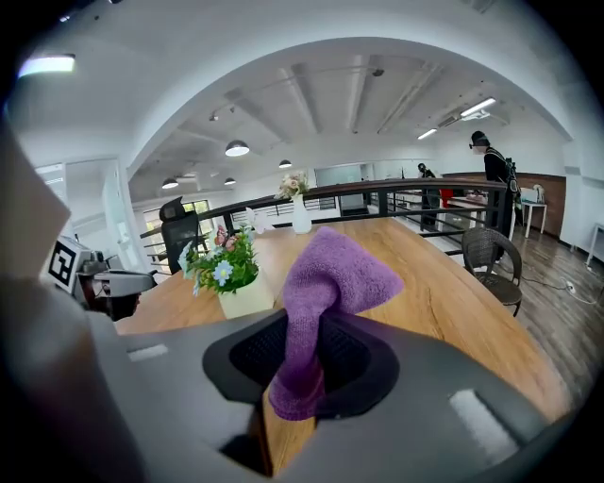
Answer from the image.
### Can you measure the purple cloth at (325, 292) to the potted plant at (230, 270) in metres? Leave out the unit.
0.157

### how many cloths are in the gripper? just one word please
one

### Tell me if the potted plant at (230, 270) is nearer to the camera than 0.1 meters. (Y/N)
N

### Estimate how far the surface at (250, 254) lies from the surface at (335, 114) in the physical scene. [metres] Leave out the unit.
5.181

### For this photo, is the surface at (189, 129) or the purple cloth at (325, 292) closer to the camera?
purple cloth at (325, 292)

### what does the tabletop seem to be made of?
it looks like it's made of wood.

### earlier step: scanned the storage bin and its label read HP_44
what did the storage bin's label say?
it said HP_44

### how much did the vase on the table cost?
can't tell from the photo

